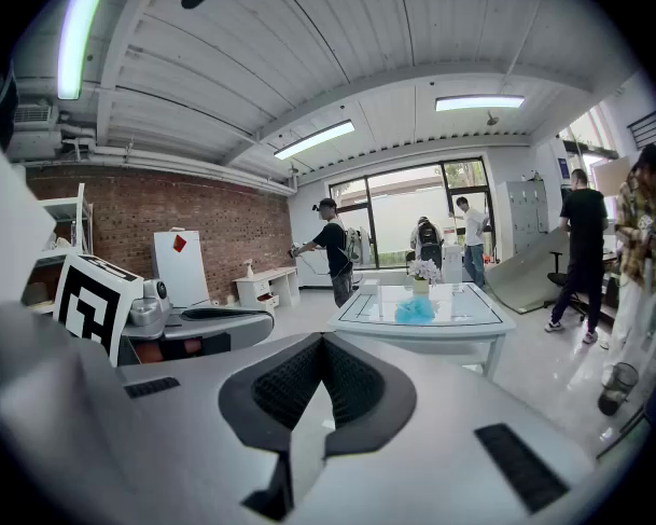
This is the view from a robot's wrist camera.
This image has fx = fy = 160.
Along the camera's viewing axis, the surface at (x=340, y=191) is 3785 mm out.
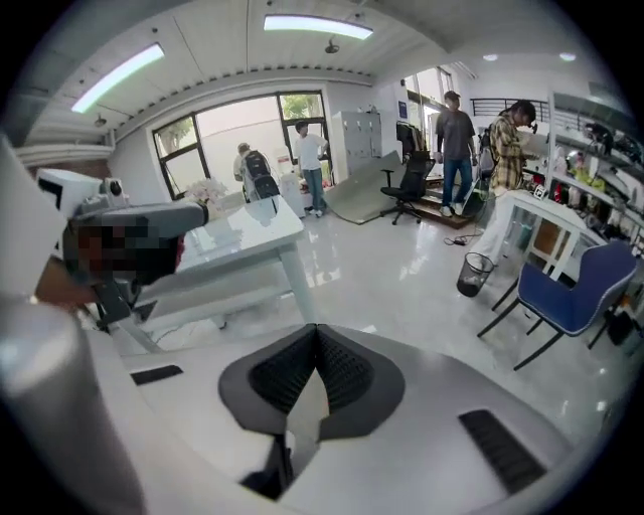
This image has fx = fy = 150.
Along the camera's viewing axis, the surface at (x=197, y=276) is 298 mm out.
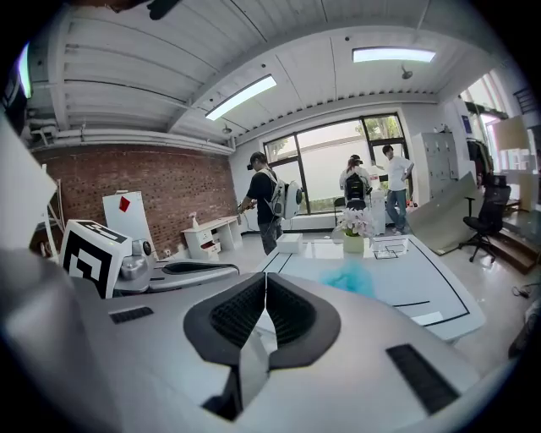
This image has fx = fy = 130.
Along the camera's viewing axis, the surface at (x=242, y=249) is 2843 mm out.
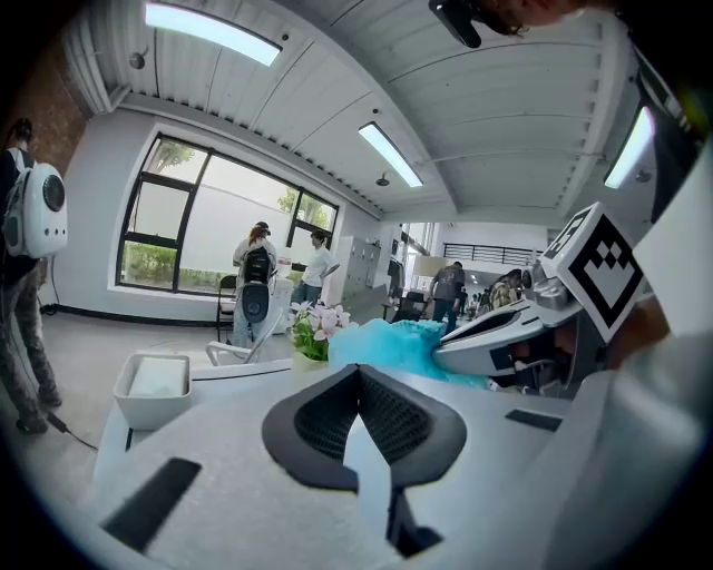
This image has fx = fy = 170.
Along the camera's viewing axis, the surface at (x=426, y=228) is 5439 mm out.
